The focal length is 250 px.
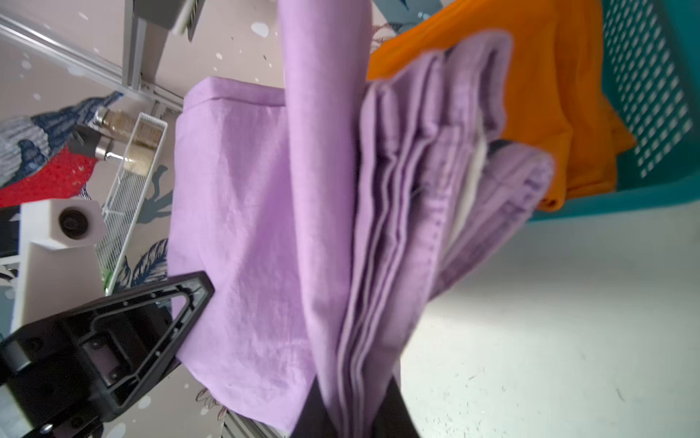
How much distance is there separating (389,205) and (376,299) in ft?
0.079

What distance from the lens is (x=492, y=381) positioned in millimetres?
266

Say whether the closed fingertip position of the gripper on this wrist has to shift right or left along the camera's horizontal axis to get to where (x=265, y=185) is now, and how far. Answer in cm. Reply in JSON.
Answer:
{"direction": "left", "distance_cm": 4.5}

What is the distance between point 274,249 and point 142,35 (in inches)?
22.40

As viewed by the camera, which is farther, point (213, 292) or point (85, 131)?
point (85, 131)

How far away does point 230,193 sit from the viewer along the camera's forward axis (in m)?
0.134

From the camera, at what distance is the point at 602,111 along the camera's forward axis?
220 millimetres

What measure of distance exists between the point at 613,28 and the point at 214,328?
0.462 metres

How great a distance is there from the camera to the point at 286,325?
134 mm

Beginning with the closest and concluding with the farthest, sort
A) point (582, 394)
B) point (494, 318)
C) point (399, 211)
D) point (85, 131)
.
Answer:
point (399, 211)
point (582, 394)
point (494, 318)
point (85, 131)

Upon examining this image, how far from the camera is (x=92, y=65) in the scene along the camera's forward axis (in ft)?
1.971

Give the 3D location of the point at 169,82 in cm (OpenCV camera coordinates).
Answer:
(-47.1, -33.0, 64.2)

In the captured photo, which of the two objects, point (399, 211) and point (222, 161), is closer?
point (399, 211)

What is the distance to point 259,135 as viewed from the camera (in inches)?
5.25

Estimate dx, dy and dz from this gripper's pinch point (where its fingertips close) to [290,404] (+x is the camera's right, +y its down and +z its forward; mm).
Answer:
(-31, 41, 34)

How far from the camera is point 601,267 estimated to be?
23.1cm

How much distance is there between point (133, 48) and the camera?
1.573ft

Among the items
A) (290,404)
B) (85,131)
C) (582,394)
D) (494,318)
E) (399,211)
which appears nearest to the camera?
(399,211)

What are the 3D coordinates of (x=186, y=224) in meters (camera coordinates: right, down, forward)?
(-0.099, 0.004, 0.150)

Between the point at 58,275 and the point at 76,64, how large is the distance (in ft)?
2.520

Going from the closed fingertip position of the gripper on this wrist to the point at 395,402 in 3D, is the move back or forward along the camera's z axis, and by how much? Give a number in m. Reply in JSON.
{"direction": "back", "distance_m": 0.033}

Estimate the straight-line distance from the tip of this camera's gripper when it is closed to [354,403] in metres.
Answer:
0.033

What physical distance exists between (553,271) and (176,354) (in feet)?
1.108

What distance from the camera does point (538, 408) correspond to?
23.6 cm

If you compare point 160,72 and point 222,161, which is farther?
point 160,72

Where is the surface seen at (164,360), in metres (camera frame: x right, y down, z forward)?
(-0.111, 0.080, 0.147)
